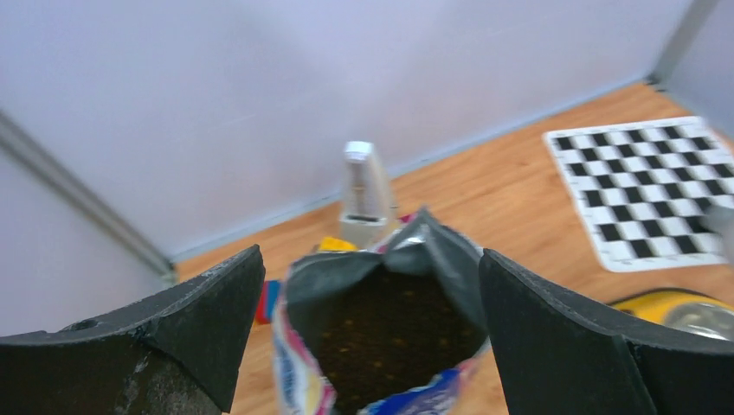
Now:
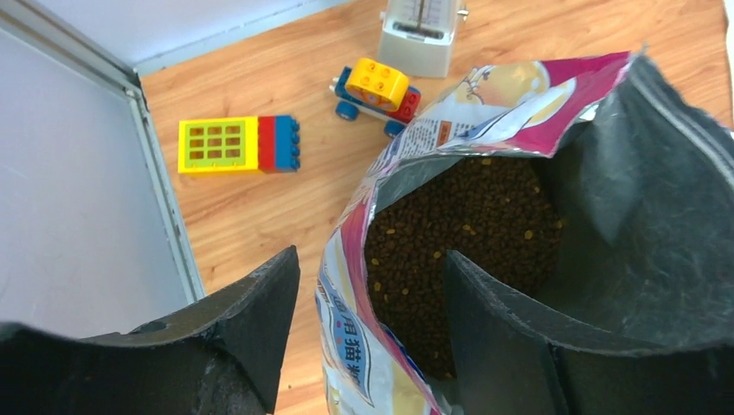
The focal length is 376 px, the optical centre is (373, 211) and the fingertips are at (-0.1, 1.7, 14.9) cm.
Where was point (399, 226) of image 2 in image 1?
[350, 345]
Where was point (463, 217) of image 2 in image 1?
[394, 331]
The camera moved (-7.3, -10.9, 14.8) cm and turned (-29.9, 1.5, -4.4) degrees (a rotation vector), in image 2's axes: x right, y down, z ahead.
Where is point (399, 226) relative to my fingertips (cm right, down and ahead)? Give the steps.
Same point in image 1: (350, 345)
Lens distortion: small
Without the rotation = (350, 345) rotated by (29.9, -1.5, 4.4) degrees = (339, 141)
Disparity in y = 141 − 226 = -85 px
Pixels from centre = 141 − 211 = -70 px
Depth = (focal length × move down − pixels from centre × move ahead) ÷ disparity = (376 × (-10.9) − (-70) × 14.8) ÷ (-85) = (-4098.4 − (-1036)) ÷ (-85) = -3062.4 ÷ (-85) = 36.0 cm
Right of the camera = (x − centre x) × depth ÷ focal length = (399 − 373) × 36.0 ÷ 376 = 2.5 cm
Down from the camera = (y − centre y) × depth ÷ focal length = (226 − 211) × 36.0 ÷ 376 = 1.4 cm
From the fingertips = (right, down, depth) − fingertips = (2.5, 1.4, 36.0) − (-0.1, 1.7, 14.9) = (2.6, -0.3, 21.1) cm
If I closed now, would that point be between the fingertips? no
